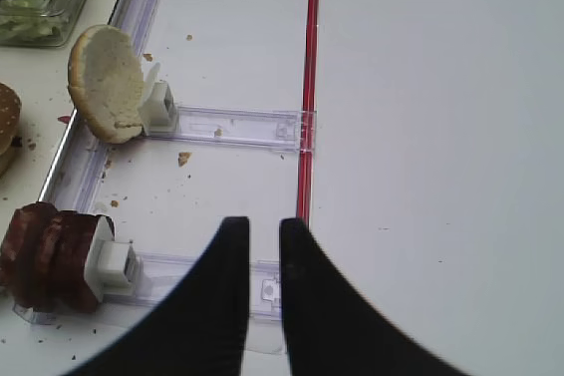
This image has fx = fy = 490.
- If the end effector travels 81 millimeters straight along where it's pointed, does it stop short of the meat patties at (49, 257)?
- Yes.
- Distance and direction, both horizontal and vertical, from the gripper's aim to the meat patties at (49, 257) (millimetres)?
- Left 124 millimeters / down 102 millimeters.
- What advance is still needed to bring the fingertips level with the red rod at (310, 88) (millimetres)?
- Approximately 314 millimeters.
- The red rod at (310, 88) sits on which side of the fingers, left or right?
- Right.
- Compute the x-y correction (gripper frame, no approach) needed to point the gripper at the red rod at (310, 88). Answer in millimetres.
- Right 42 millimeters / down 58 millimeters.
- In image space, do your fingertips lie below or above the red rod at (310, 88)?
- Below.
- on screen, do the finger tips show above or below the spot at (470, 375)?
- Above.
